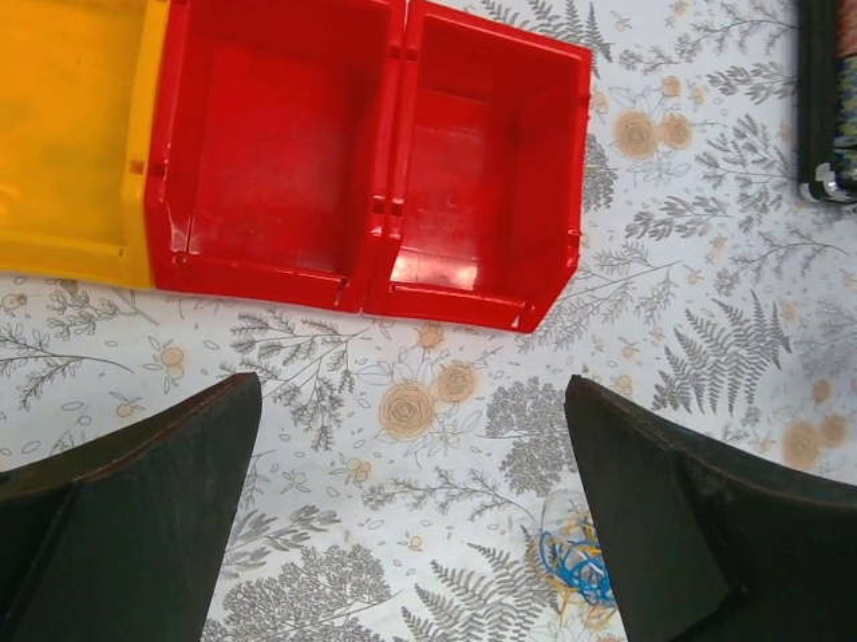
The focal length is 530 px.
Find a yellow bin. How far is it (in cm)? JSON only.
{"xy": [78, 59], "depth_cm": 31.7}
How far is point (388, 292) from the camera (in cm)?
32.0
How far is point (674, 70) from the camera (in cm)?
43.7
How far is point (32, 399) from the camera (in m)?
0.308
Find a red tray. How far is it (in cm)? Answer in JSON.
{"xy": [265, 186], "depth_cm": 34.6}
